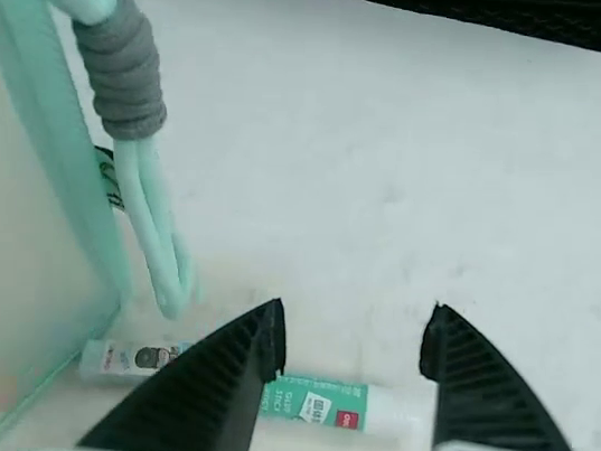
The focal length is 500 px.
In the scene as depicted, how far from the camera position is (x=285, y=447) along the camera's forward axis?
216mm

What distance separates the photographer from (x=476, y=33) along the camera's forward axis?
35.7 centimetres

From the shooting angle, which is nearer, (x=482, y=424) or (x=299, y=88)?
(x=482, y=424)

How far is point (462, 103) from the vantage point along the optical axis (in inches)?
12.66

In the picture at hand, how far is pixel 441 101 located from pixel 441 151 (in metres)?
0.042

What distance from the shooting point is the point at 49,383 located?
0.229 metres

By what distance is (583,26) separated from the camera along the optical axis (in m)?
0.465

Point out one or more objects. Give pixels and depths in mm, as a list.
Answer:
- stick (320, 404): 210 mm

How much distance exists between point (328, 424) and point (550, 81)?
0.865 ft

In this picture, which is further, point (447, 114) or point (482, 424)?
point (447, 114)

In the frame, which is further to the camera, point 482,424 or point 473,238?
point 473,238

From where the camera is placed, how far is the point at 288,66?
34.4 cm

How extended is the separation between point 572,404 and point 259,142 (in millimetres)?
215

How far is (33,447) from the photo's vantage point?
215 millimetres

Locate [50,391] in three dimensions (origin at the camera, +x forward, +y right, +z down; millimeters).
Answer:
(228, -111, 74)

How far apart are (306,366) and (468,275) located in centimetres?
9.6

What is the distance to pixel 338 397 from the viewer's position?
0.702 feet

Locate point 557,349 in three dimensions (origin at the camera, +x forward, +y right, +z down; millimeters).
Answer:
(238, 123, 59)
